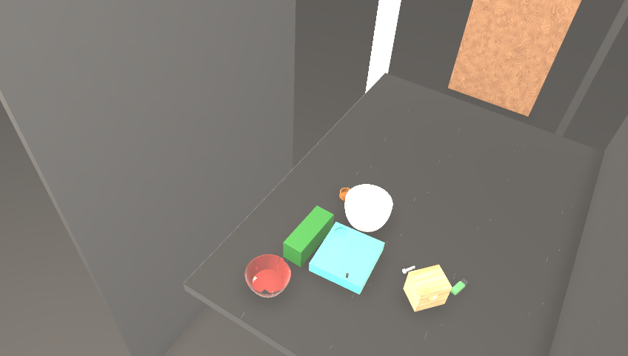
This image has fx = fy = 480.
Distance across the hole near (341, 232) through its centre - 3 cm
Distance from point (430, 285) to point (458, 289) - 9 cm
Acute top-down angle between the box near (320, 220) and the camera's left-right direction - 56 degrees
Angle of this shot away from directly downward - 45 degrees
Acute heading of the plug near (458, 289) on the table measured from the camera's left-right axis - 41 degrees
